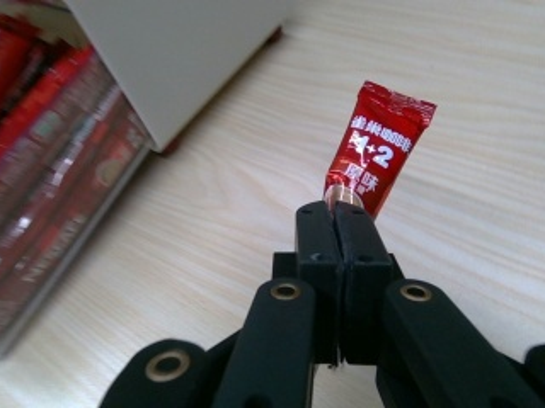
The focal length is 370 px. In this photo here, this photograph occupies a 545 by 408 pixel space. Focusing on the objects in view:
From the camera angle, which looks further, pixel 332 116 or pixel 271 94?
pixel 271 94

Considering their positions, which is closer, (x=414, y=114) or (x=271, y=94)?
(x=414, y=114)

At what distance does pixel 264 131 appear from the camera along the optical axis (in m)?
0.236

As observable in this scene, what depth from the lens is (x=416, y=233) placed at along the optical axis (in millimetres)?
181

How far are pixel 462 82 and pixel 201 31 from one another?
16.5 cm

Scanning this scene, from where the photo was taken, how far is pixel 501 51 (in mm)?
242

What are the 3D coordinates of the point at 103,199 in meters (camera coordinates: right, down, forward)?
(-0.088, -0.002, 0.196)

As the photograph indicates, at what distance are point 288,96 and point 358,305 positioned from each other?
0.198 m

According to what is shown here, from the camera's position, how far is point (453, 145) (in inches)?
8.14

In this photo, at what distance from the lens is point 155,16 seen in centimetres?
17.9

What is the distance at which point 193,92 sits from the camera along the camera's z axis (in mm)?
220

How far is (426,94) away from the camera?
23.1 centimetres

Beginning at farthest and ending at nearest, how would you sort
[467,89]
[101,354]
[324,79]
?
[324,79]
[467,89]
[101,354]

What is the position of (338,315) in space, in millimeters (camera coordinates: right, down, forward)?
(14, 24, 79)

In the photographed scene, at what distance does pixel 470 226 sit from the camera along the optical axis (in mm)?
178

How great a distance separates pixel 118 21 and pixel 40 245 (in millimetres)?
108

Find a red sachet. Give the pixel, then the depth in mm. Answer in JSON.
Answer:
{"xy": [377, 145], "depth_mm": 116}

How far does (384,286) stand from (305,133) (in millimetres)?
166
